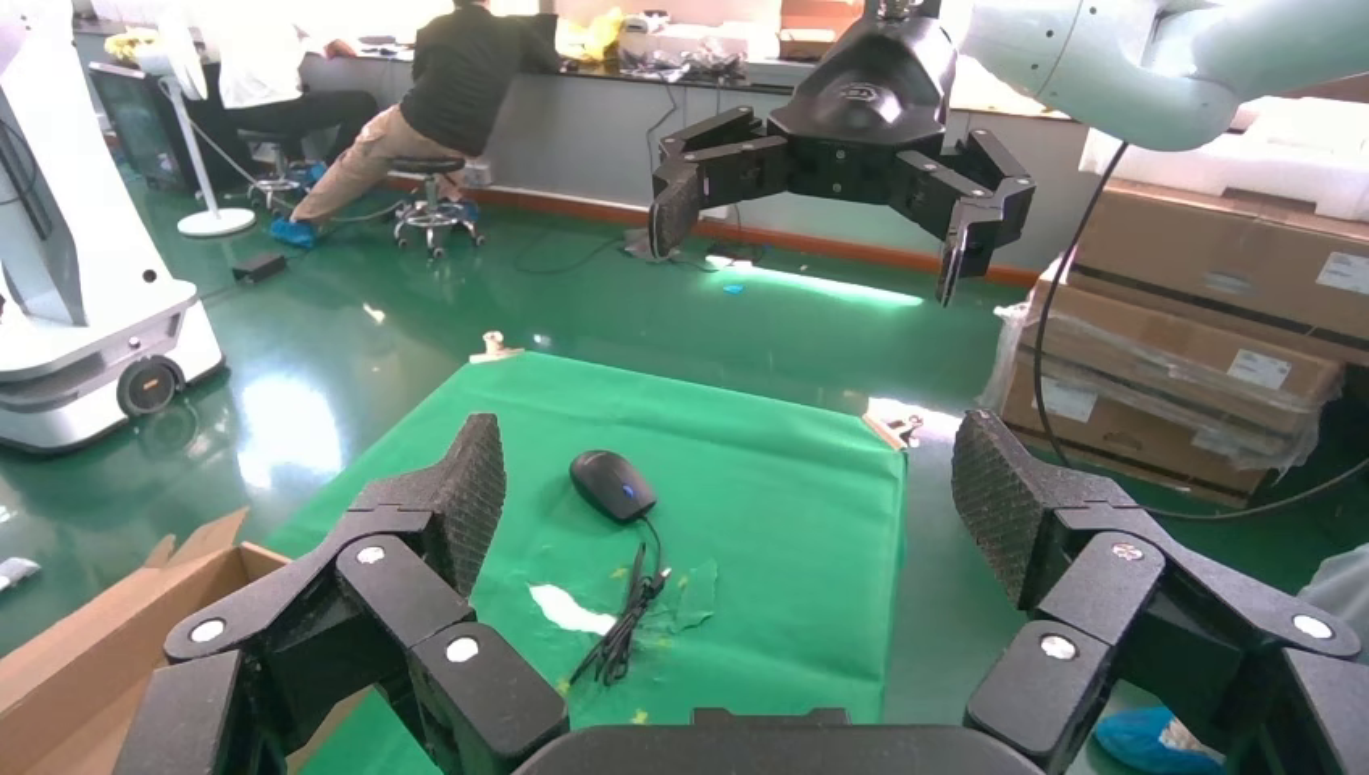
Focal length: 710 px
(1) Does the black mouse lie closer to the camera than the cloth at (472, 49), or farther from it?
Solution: closer
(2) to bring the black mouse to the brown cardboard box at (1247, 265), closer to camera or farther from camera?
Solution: farther
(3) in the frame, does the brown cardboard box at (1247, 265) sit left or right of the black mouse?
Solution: right
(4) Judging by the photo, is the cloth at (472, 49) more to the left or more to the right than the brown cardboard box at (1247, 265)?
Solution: left
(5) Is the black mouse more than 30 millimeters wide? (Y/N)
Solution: Y
